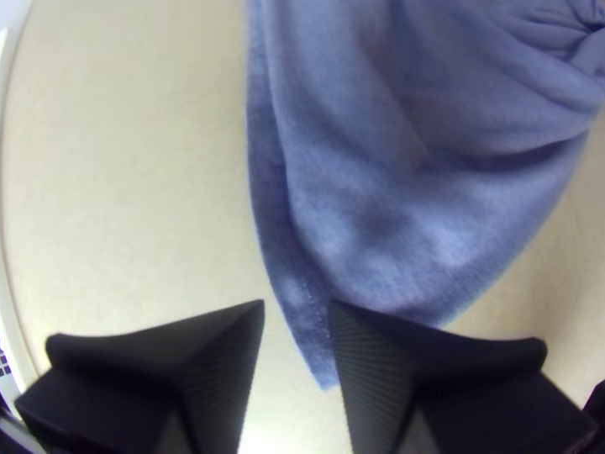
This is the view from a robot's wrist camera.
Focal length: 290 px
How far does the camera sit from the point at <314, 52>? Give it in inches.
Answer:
Maybe 5.5 in.
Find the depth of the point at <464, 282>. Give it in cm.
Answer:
Estimated at 13.5 cm.
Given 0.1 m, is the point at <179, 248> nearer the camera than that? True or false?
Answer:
false
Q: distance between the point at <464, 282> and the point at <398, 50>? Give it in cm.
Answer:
I get 13.6 cm.
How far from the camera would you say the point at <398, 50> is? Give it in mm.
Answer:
Maybe 141 mm.
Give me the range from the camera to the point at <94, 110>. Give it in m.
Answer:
Close to 0.148 m.
